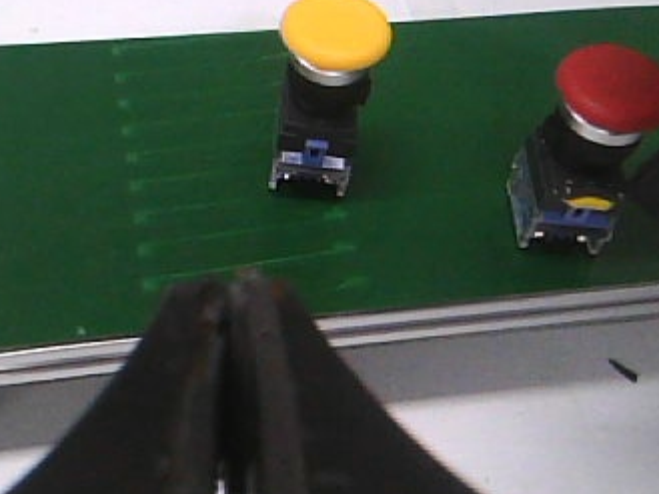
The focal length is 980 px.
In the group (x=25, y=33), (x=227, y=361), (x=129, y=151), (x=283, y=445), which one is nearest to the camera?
(x=283, y=445)

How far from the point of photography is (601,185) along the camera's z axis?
1.129 feet

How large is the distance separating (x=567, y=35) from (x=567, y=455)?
0.599ft

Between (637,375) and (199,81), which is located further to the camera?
(637,375)

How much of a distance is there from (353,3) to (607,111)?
0.088 metres

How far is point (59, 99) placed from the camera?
38.7 cm

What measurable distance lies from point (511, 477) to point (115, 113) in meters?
0.209

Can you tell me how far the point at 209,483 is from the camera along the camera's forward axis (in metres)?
0.081

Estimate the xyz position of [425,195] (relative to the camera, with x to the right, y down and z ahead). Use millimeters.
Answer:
(37, -20, 384)

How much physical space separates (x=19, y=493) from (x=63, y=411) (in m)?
0.323

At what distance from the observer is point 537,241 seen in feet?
1.208

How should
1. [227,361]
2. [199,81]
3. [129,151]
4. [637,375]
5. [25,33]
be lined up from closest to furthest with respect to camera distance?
[227,361]
[129,151]
[199,81]
[637,375]
[25,33]

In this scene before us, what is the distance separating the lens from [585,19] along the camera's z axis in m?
0.463

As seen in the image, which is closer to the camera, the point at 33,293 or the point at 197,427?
the point at 197,427

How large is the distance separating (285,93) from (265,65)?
0.079 meters

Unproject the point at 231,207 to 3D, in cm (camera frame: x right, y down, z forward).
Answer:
(-3.7, -1.5, 36.7)

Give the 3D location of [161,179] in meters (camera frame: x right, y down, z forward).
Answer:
(-0.064, -0.025, 0.370)

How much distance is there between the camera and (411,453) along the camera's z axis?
0.083 meters

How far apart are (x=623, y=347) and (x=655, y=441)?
4.2 cm

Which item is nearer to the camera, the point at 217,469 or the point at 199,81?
the point at 217,469

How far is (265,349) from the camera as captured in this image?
9.9cm

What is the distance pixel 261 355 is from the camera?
0.099 metres

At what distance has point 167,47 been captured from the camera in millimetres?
414
